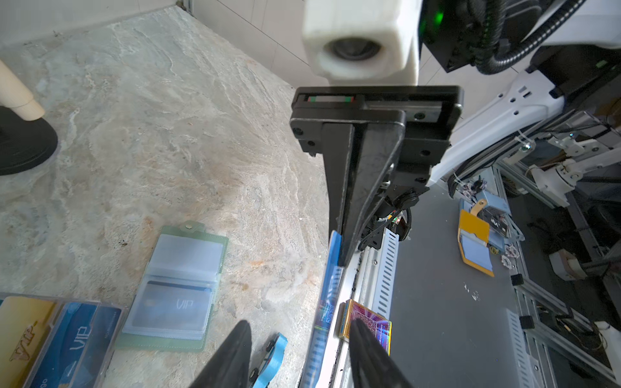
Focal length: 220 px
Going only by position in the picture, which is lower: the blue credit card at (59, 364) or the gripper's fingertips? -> the blue credit card at (59, 364)
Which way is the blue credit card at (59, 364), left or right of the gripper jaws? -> left
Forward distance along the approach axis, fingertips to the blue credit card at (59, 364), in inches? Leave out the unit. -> 2.7
